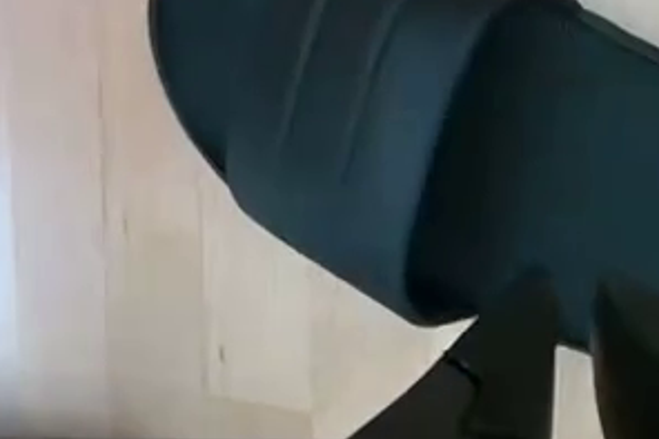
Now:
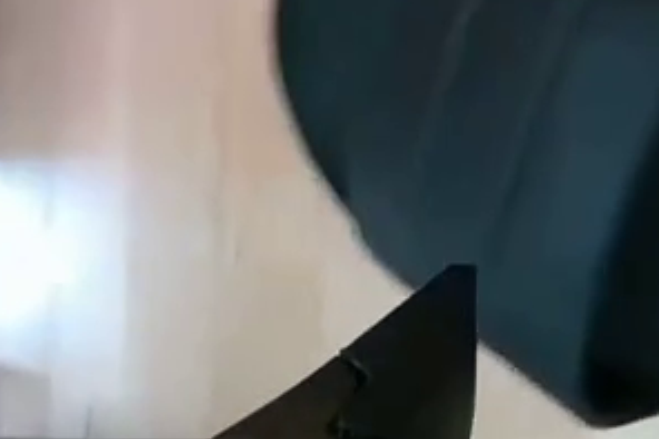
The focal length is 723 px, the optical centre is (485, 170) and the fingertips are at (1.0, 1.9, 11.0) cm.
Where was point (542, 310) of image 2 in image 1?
[376, 243]
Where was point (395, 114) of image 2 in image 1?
[260, 105]
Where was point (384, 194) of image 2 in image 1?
[254, 167]
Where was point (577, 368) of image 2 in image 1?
[401, 282]
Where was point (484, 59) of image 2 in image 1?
[327, 61]
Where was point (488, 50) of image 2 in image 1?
[330, 54]
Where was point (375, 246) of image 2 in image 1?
[248, 210]
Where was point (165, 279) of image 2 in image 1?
[53, 251]
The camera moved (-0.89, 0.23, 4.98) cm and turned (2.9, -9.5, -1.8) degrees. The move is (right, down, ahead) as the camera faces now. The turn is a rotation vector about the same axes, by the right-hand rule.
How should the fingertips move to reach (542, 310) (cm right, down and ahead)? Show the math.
Same point in image 1: (376, 243)
Lens distortion: small
Without the rotation = (376, 243) rotated by (-2.9, 9.5, 1.8) degrees = (494, 278)
Shift in x = 494 - 542 = -48 px
Pixels from centre = 494 - 485 = 9 px
Depth = (focal length * move right - pixels from centre * move ahead) / shift = (723 * (-0.89) - 9 * 4.98) / (-48) = (-643.47 - 44.82) / (-48) = -688.29 / (-48) = 14.3 cm
Right of the camera = (x - centre x) * depth / focal length = (542 - 485) * 14.3 / 723 = 1.1 cm
Down from the camera = (y - centre y) * depth / focal length = (310 - 170) * 14.3 / 723 = 2.8 cm
Offset = (right, down, depth) - fingertips = (1.1, 2.8, 14.3) - (1.0, 1.9, 11.0) = (0.1, 0.9, 3.3) cm
Between the fingers? no
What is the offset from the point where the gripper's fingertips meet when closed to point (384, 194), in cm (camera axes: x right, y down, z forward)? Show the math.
Same point in image 1: (254, 167)
Lens distortion: small
Without the rotation = (254, 167) rotated by (-2.9, 9.5, 1.8) degrees = (380, 198)
Shift in x = 380 - 384 = -4 px, too small to triangulate
Depth ≈ 16.0 cm
Right of the camera = (x - centre x) * depth / focal length = (384 - 485) * 16.0 / 723 = -2.2 cm
Down from the camera = (y - centre y) * depth / focal length = (194 - 170) * 16.0 / 723 = 0.5 cm
Offset = (right, down, depth) - fingertips = (-2.2, 0.5, 16.0) - (1.0, 1.9, 11.0) = (-3.2, -1.4, 5.0) cm
Between the fingers? no
